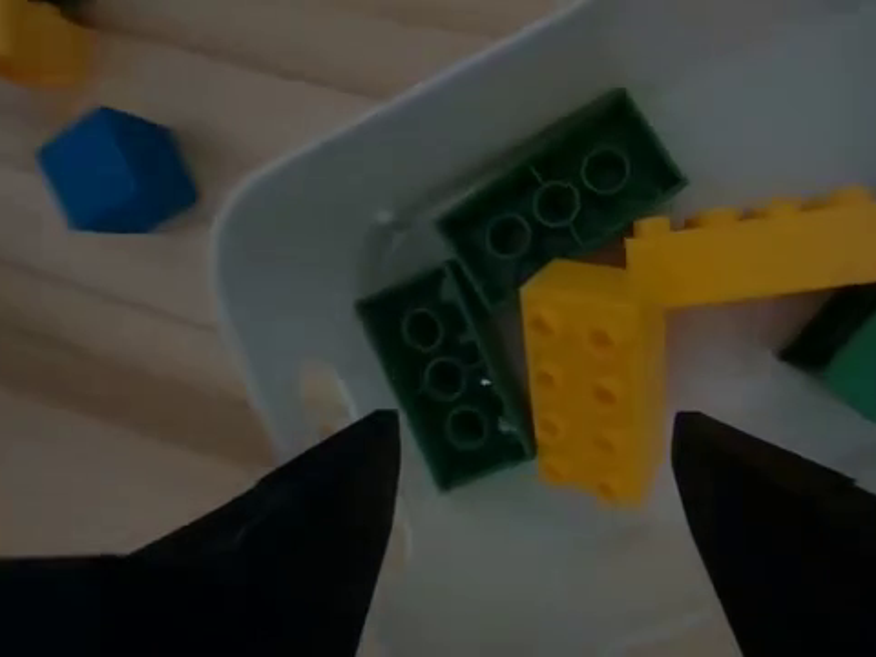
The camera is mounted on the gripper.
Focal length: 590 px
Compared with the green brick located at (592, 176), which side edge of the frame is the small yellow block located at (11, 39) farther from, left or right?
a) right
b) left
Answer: a
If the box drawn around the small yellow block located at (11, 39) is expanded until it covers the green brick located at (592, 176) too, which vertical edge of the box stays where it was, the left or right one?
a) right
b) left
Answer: b
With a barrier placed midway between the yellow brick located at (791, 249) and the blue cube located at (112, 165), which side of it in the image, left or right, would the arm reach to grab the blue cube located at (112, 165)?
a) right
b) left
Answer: b
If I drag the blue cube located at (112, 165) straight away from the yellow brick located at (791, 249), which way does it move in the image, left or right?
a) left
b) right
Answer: a
